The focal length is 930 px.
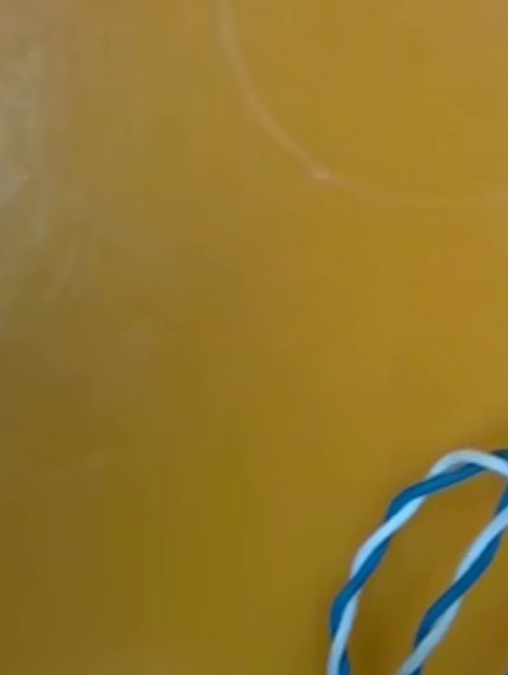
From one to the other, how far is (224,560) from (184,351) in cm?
2.1

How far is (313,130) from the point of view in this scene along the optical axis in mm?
75

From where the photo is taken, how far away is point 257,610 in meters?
0.090

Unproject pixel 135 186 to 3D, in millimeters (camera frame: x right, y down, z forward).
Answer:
(-9, -12, 79)

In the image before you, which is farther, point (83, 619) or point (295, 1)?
point (83, 619)

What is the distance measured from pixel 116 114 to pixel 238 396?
0.082 ft

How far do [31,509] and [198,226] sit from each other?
0.107 ft

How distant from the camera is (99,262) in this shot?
0.082 m

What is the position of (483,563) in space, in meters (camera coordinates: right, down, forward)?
(0.021, 0.020, 0.081)

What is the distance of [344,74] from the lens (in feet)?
0.242

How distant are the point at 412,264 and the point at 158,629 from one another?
0.147 feet

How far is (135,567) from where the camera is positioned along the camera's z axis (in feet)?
0.297

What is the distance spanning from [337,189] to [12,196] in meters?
0.027

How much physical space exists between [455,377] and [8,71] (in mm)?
43

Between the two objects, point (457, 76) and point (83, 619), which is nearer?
point (457, 76)

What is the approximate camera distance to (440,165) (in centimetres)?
7.5

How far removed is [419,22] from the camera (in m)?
0.072

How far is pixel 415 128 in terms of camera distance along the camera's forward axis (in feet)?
0.243

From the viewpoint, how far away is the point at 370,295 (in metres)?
0.079

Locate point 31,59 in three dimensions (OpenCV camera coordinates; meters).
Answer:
(-0.017, -0.021, 0.077)
